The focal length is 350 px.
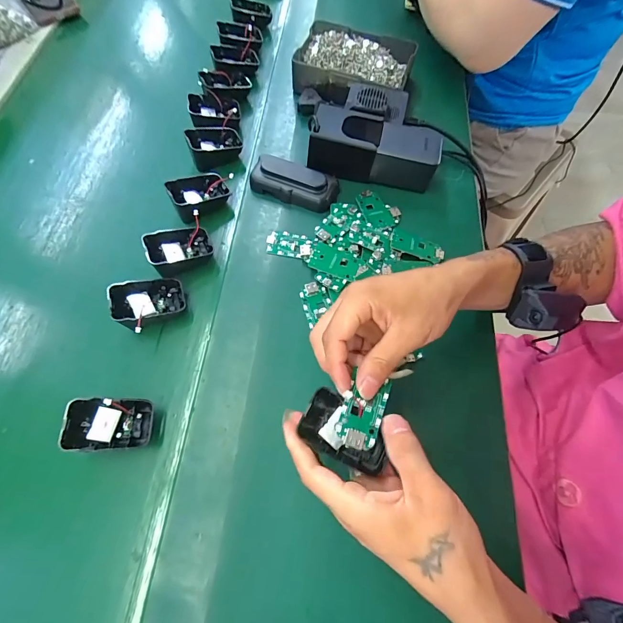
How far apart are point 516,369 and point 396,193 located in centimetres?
26.8

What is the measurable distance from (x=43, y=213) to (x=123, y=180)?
0.364 ft

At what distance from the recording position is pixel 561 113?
1.996 ft

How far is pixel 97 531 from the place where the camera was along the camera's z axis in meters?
0.834

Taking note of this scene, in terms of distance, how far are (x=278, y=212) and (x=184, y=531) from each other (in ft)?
1.114

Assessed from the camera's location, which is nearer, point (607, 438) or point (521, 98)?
point (607, 438)

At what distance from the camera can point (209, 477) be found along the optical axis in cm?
30.0

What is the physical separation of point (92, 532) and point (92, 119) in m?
0.924

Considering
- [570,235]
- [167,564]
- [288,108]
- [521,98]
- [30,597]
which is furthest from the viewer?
[30,597]

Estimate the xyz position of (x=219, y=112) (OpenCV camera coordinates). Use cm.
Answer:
(-13.0, -28.1, 49.3)

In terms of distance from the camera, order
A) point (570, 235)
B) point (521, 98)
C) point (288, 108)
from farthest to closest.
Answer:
point (521, 98) > point (288, 108) > point (570, 235)

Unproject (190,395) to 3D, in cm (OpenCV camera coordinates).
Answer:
(-11.9, 8.3, 34.5)

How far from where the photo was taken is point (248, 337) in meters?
0.366

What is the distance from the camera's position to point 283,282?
1.278 ft

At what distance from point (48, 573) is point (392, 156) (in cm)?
104.1

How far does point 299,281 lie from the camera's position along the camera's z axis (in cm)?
38.7

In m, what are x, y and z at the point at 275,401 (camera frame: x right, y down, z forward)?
(-0.034, 0.087, 0.339)

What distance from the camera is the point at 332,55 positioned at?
52.6 centimetres

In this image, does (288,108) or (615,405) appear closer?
(615,405)

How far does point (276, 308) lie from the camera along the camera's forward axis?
0.379 m

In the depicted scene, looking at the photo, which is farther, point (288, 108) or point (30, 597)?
point (30, 597)

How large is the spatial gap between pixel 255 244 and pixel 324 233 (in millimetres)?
81

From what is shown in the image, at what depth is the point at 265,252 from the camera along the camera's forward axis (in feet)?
1.327
